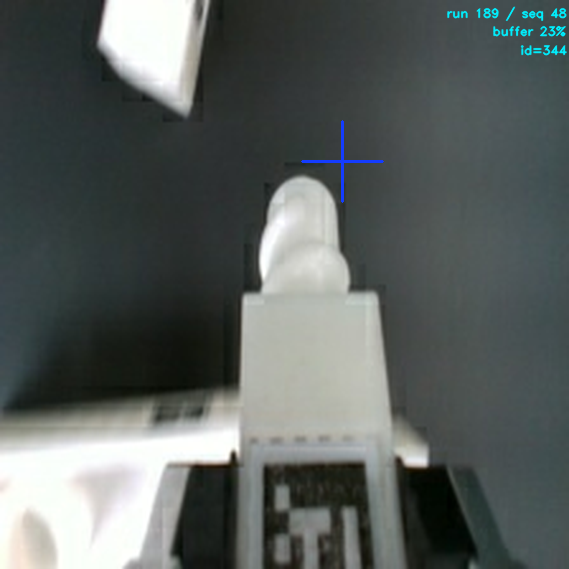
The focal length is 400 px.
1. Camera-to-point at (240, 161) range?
Estimated at 184 millimetres.
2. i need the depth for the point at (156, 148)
Its depth is about 180 millimetres.
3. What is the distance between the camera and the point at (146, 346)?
I'd estimate 183 millimetres.
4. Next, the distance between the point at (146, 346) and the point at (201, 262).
Roughly 33 millimetres in a straight line.
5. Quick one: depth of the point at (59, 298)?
Its depth is about 178 millimetres.
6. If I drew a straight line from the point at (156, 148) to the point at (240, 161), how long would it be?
Approximately 37 millimetres.
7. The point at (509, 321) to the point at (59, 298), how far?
About 213 millimetres apart.
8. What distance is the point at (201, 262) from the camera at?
184 millimetres, roughly.
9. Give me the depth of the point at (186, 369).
Around 185 millimetres.
